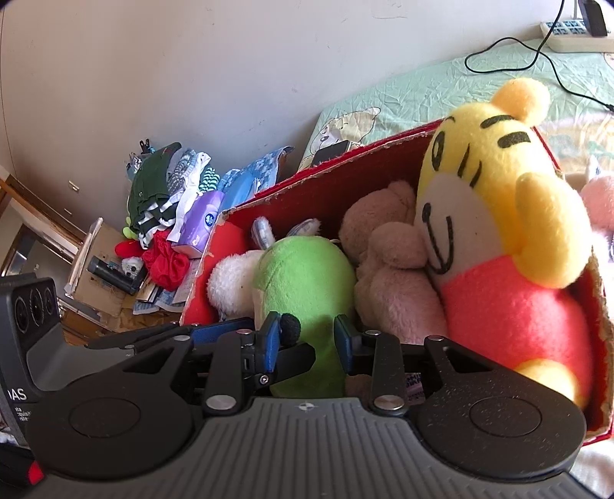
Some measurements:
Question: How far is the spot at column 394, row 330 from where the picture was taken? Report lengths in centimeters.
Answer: 13.2 centimeters.

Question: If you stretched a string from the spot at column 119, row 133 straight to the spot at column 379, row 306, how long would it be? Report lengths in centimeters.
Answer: 108.5 centimeters.

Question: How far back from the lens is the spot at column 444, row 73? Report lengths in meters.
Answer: 0.408 meters.

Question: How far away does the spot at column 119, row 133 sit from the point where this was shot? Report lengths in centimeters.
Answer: 81.6 centimeters.

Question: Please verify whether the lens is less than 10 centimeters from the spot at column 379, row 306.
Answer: No.

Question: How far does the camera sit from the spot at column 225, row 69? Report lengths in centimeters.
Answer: 56.9 centimeters.

